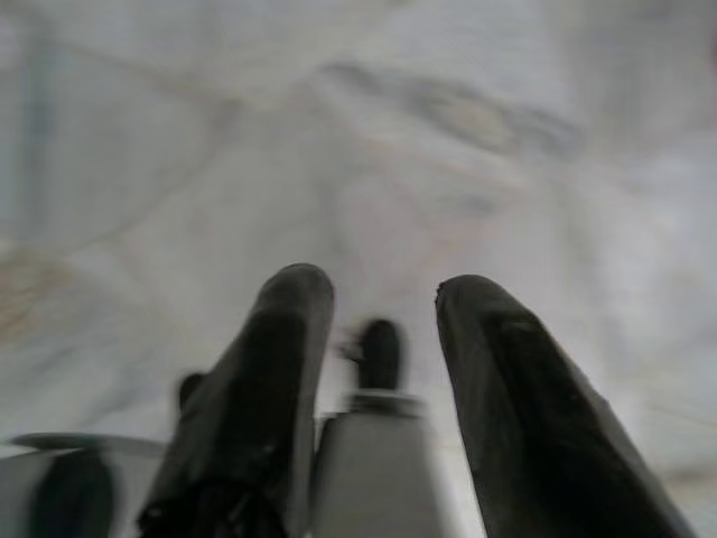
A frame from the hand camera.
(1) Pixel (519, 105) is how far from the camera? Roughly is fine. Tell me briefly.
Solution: Pixel (519, 105) appears at a camera distance of 66 cm.
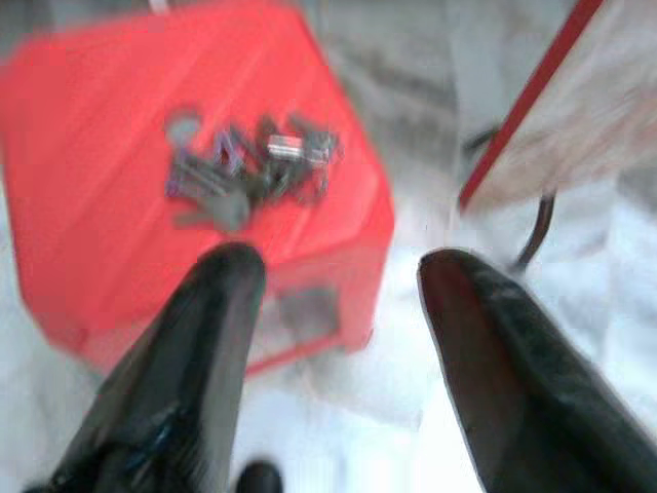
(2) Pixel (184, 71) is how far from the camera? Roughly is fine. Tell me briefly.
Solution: Pixel (184, 71) appears at a camera distance of 34 cm.
